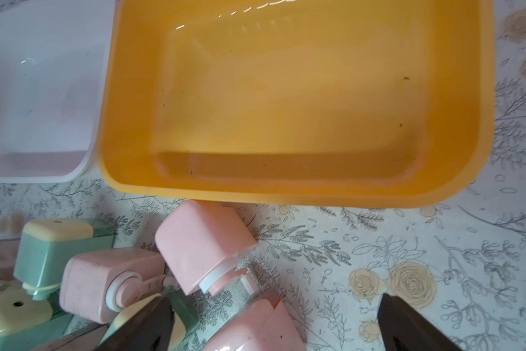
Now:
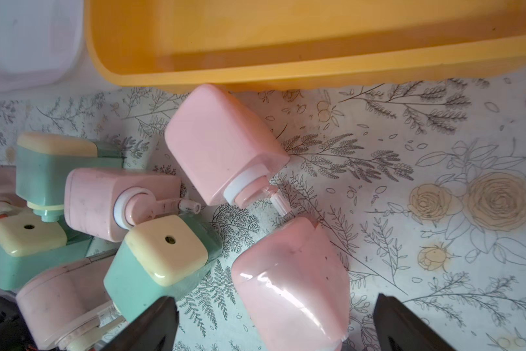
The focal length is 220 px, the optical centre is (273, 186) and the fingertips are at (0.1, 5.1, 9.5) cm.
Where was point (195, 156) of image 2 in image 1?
[178, 256]
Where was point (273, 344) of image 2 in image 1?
out of view
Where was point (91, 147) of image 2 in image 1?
[88, 229]
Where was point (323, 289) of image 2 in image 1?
out of view
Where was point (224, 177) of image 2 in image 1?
[199, 274]
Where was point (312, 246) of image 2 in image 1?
[268, 329]
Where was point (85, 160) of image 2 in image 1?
[82, 242]
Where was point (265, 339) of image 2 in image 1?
out of view
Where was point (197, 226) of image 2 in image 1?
[178, 303]
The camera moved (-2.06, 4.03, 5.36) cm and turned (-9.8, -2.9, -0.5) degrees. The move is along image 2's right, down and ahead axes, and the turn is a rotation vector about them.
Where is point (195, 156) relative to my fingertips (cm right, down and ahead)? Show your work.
In image 1: (178, 256)
Lens distortion: small, but non-square pixels can throw off triangulation
Depth ≈ 14.9 cm
Right of the camera = (x - centre x) * depth / focal length = (195 - 273) * 14.9 / 220 = -5.3 cm
Down from the camera = (y - centre y) * depth / focal length = (156 - 186) * 14.9 / 220 = -2.0 cm
From the fingertips = (right, down, depth) - fingertips = (-5.3, -2.0, 14.9) - (0.1, 5.1, 9.5) = (-5.4, -7.1, 5.4) cm
Between the fingers? no
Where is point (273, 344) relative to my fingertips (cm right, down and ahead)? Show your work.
In image 1: out of view, so can't triangulate
Depth ≈ 13.1 cm
Right of the camera ≈ 0.0 cm
Down from the camera ≈ 8.8 cm
From the fingertips = (right, down, depth) - fingertips = (0.0, 8.8, 13.1) - (0.1, 5.1, 9.5) = (-0.1, 3.7, 3.6) cm
Between the fingers? no
